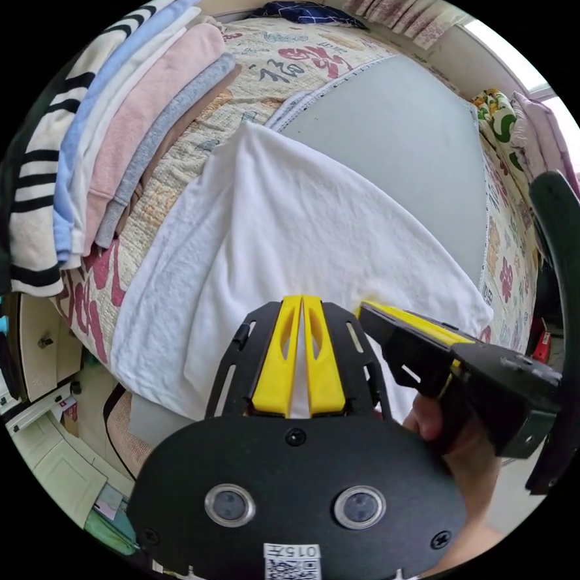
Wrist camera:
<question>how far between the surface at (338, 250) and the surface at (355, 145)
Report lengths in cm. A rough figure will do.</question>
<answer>17 cm</answer>
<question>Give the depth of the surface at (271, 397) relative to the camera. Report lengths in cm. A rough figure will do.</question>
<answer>6 cm</answer>
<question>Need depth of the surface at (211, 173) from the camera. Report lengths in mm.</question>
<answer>200 mm</answer>
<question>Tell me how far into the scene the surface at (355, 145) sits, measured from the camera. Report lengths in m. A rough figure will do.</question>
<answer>0.21 m</answer>
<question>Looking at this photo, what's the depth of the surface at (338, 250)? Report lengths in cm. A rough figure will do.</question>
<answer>20 cm</answer>
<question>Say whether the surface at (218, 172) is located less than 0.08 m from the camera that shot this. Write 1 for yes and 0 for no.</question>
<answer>0</answer>
